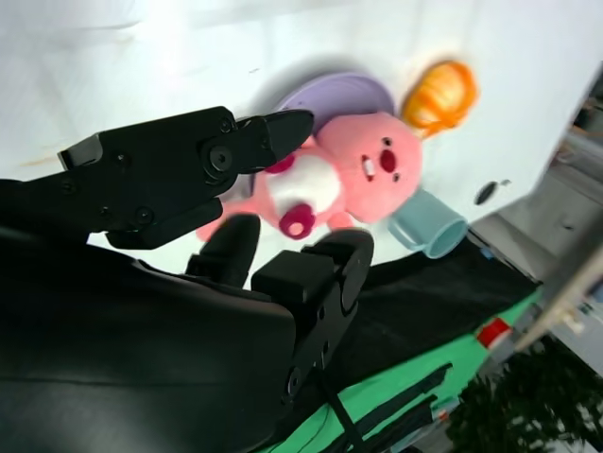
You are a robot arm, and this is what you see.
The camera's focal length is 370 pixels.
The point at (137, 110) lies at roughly 30 cm from the camera.
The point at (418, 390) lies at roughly 103 cm from the camera.
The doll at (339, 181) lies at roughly 37 cm from the camera.
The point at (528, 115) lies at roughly 62 cm from the camera.
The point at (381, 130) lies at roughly 37 cm from the camera.
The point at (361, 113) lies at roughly 42 cm from the camera.
